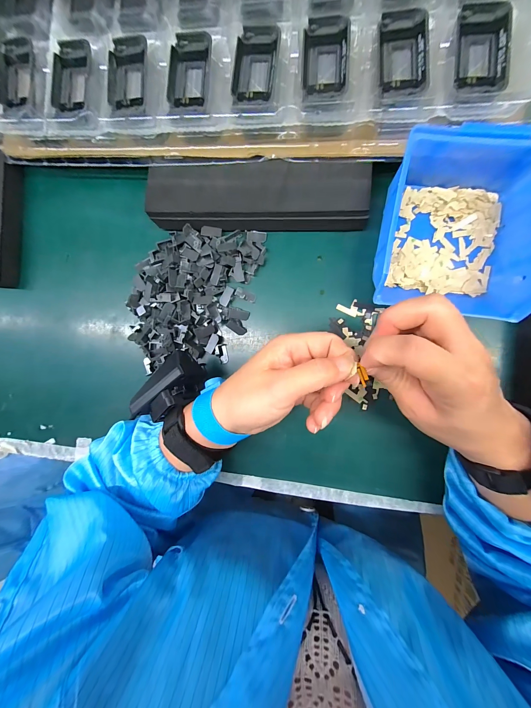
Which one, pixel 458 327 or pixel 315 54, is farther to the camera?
pixel 315 54

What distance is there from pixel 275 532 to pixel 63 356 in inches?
12.31

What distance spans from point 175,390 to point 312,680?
8.23 inches

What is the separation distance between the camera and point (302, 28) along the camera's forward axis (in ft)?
0.700

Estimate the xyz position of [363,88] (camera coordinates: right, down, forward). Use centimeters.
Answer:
(7.9, -21.3, 20.8)

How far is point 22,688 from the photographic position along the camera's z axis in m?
0.130

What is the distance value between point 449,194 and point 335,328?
0.162 metres

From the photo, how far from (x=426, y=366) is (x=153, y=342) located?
265 mm

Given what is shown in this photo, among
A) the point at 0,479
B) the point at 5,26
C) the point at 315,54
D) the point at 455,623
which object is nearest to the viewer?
the point at 455,623

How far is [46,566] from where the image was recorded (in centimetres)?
19.0

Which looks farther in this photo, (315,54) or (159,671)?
(315,54)

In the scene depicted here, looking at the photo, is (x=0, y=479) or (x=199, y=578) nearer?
(x=199, y=578)

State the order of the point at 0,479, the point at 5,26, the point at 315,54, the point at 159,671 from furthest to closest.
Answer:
the point at 0,479 > the point at 5,26 > the point at 315,54 > the point at 159,671

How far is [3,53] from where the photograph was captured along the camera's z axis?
24.7cm

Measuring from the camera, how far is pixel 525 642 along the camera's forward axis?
0.180 metres

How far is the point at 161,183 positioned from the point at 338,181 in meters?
0.172

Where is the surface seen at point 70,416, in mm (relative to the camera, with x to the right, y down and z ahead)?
(-237, 76, 314)

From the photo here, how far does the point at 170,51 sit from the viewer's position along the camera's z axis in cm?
22.8

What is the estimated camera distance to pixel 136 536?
8.38 inches

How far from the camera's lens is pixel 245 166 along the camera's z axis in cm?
25.0

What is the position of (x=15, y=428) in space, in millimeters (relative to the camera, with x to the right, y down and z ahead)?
(-304, 91, 315)

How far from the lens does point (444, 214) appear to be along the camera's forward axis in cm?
24.8

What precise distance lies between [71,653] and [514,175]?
47.3 centimetres
